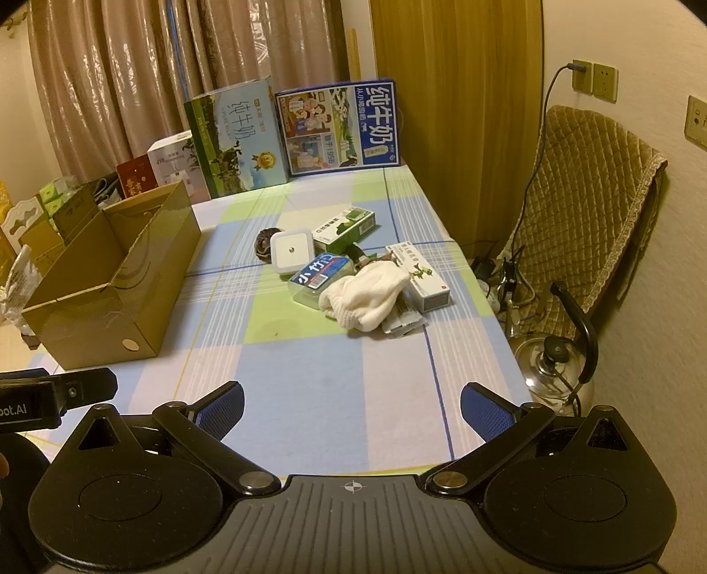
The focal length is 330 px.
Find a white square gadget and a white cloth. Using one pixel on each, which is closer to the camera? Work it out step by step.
White square gadget: at (292, 252), depth ≈ 47.7 cm
White cloth: at (367, 298), depth ≈ 35.8 cm
Comparison: 35.8 < 47.7
Closer: white cloth
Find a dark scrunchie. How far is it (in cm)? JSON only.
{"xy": [265, 241], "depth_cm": 51.0}
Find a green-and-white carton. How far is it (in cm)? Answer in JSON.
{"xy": [347, 225], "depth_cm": 51.9}
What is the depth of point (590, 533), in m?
0.034
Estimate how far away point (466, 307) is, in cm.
40.1
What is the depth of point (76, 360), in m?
0.367
